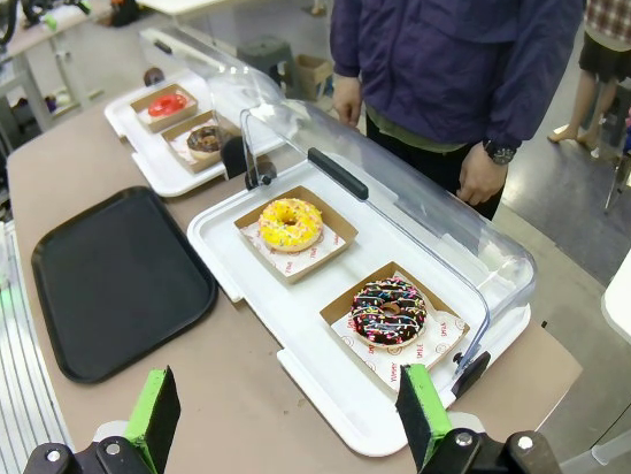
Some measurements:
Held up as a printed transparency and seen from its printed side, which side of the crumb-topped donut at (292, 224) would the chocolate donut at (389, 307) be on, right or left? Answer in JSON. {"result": "right"}
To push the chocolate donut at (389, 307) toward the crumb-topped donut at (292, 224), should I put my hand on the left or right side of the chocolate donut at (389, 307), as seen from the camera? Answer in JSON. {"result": "right"}
